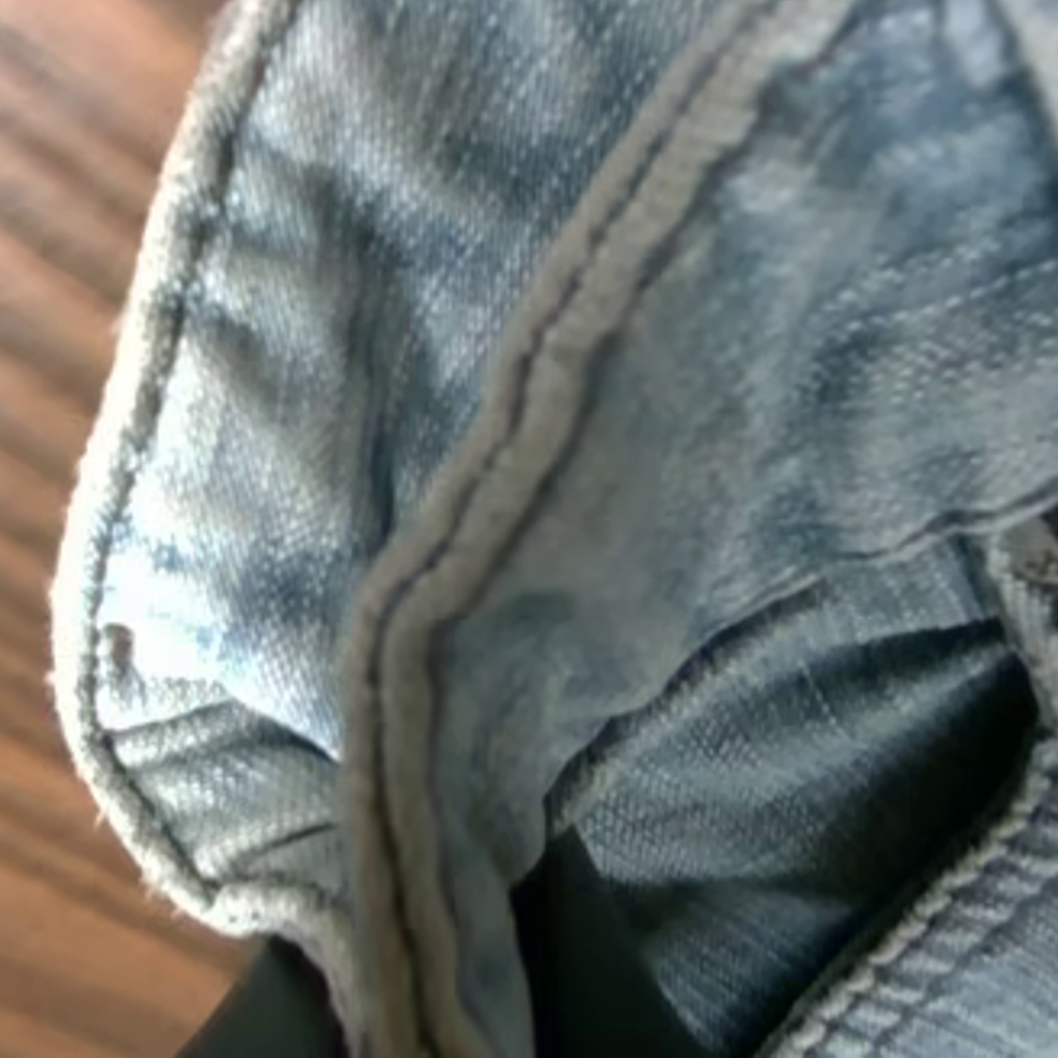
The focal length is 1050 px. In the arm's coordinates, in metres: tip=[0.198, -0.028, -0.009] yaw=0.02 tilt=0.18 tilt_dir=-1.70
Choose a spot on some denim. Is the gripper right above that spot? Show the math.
Denim: at (737, 233)
Going straight down, the gripper lands at: (451, 785)
Gap right in the image ≈ 0.017 m
Gap up in the image ≈ 0.057 m
Image right, in the arm's axes = (cos(yaw), sin(yaw)) = (cos(0.02), sin(0.02)) = (1.000, 0.020)
Image up, in the arm's axes = (-sin(yaw), cos(yaw)) = (-0.020, 1.000)
Move = gap right × image right + gap up × image up = 0.017 × (1.000, 0.020) + 0.057 × (-0.020, 1.000) = (0.016, 0.057) m
Target = tip + move = (0.198, -0.028) + (0.016, 0.057) = (0.214, 0.029) m
Length of the move = √(0.016² + 0.057²) = 0.059 m
Lined up (within 0.02 m)? 0.059 ≥ 0.02, so no
